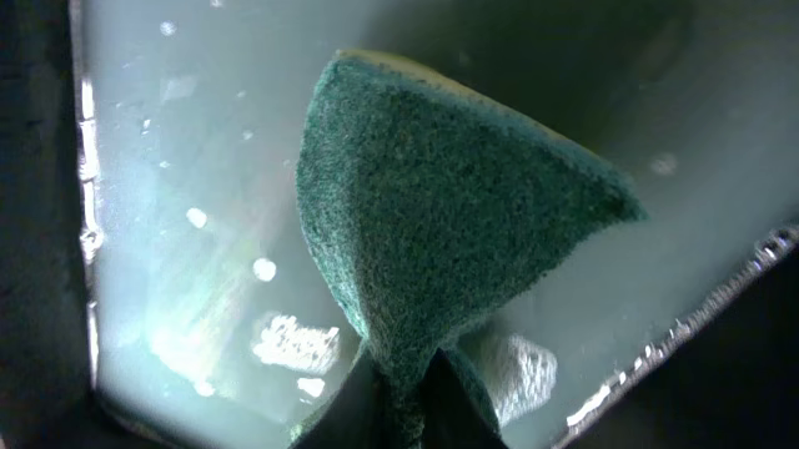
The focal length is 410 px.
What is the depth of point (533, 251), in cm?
7.4
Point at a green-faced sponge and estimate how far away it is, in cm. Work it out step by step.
Position in the image: (437, 212)
Opposite edges: (307, 113), (503, 305)
Size in pixels = √((503 - 307)² + (305 - 113)²) = 274 px
Physical size ≈ 5.4 cm
Distance = focal length · physical size / size in pixels = 410 · 5.4 / 274 = 8.1 cm
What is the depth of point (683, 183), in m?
0.086
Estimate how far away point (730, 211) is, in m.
0.086
